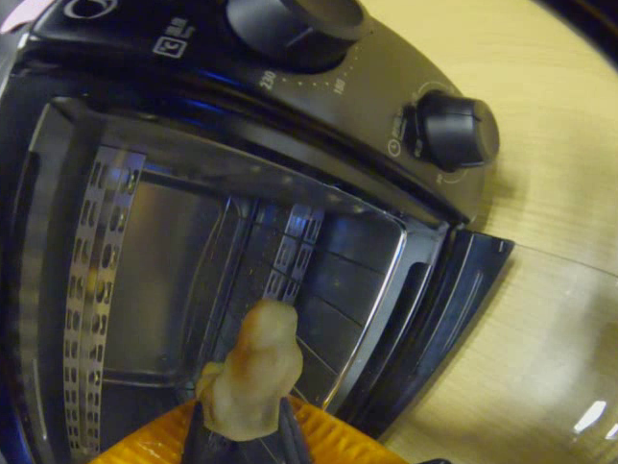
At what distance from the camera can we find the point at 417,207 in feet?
0.387

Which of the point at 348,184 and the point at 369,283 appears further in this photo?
the point at 369,283

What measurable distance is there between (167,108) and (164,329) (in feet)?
0.918

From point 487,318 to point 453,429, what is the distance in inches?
2.65

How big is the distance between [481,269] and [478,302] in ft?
0.053

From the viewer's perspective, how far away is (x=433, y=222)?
0.127 m

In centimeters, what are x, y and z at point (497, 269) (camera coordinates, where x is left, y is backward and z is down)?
(-8.4, -11.6, 1.3)

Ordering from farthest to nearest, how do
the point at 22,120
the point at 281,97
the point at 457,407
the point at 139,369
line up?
the point at 139,369 > the point at 457,407 > the point at 281,97 > the point at 22,120

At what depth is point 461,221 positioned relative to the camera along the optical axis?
5.21 inches

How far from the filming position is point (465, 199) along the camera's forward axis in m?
0.126

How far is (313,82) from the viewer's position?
0.076 meters

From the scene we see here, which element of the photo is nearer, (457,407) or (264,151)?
(264,151)

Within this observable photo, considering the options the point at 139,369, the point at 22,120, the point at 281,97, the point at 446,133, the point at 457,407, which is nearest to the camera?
the point at 22,120

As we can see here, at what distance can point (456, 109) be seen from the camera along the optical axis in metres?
0.099

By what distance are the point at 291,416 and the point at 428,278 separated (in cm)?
9.1

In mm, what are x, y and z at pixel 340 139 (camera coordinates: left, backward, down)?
(-10, -86, -30)

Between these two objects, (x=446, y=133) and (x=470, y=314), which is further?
(x=470, y=314)

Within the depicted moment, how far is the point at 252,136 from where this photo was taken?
81 millimetres

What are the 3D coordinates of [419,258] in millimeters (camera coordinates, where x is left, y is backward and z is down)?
(-51, -135, 12)

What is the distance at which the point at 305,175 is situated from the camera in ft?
0.351

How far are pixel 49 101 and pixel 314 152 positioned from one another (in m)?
0.073

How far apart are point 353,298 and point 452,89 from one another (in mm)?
124

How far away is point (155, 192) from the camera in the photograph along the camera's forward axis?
0.829 feet
